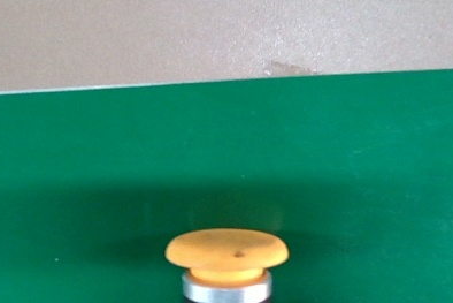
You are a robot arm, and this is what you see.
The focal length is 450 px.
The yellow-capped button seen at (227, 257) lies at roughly 5.1 in from the camera.
